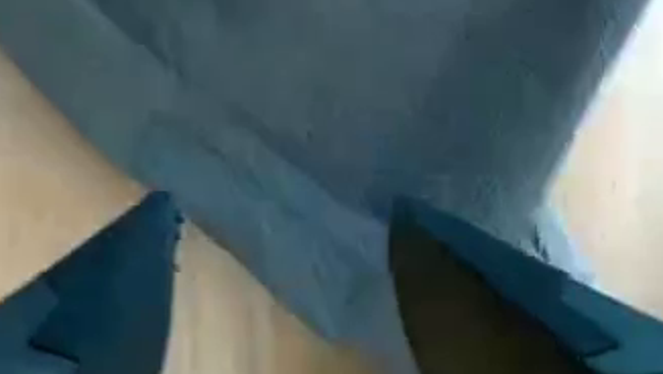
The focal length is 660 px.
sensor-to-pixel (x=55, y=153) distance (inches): 8.0
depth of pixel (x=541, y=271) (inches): 3.3
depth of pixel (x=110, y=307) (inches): 2.6
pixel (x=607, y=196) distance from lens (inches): 10.0
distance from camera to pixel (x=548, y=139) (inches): 9.1
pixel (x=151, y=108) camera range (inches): 8.0
